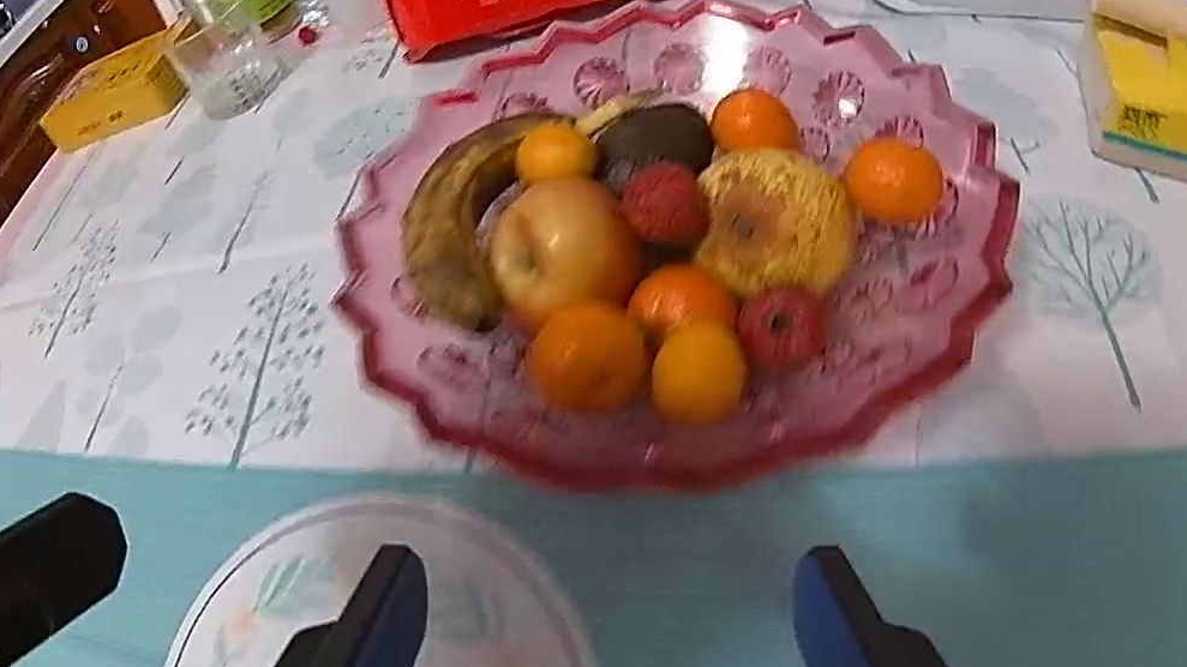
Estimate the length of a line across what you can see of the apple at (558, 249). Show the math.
Real span ≈ 5.7 cm
Opposite edges: (490, 270), (630, 229)
Span in the image = √((630 − 490)² + (270 − 229)²) = 146 px
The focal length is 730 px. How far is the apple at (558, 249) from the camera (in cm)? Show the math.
Depth = focal length × real span ÷ span in the image = 730 × 5.7 ÷ 146 = 28.5 cm
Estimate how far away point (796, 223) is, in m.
0.266
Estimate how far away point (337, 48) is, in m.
0.547
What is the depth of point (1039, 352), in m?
0.279
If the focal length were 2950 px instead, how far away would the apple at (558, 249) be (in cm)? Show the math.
Depth = focal length × real span ÷ span in the image = 2950 × 5.7 ÷ 146 = 115.2 cm
